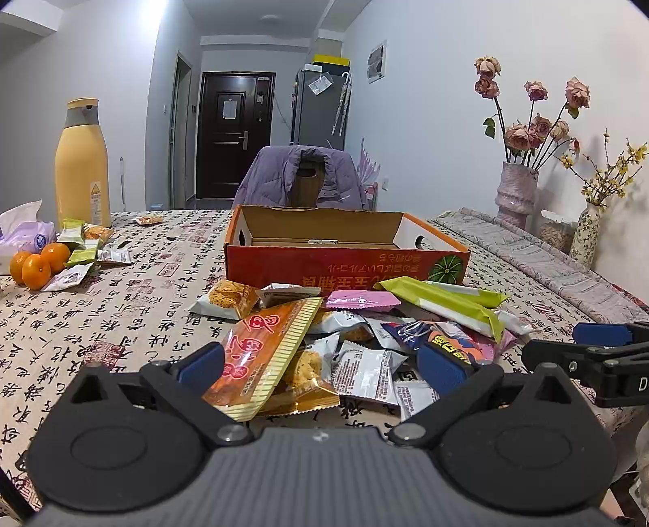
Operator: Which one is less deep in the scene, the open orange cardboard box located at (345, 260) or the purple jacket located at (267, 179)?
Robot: The open orange cardboard box.
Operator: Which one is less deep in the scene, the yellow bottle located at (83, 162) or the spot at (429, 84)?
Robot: The yellow bottle located at (83, 162).
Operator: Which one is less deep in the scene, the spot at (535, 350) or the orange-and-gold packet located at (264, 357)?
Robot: The spot at (535, 350).
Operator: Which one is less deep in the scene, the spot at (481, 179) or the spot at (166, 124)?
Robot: The spot at (481, 179).
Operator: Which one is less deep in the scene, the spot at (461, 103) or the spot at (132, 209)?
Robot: The spot at (461, 103).
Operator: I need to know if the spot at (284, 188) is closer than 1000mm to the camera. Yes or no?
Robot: No.
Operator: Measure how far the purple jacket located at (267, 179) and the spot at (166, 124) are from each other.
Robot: 2415mm.
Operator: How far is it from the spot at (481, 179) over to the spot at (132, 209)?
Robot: 2789mm.
